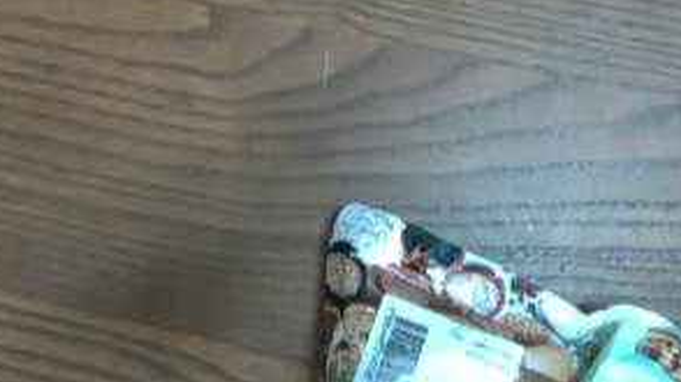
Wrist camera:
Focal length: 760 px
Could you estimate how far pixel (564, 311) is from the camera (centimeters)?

25.1 cm, roughly.

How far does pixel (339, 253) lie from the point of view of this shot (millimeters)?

Maybe 261 mm.

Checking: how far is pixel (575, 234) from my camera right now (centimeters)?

It's 27.6 cm away.

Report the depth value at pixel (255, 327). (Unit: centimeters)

I'd estimate 27.6 cm.

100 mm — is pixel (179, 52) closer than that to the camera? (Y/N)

N

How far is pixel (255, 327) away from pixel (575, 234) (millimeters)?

I'd say 122 mm.

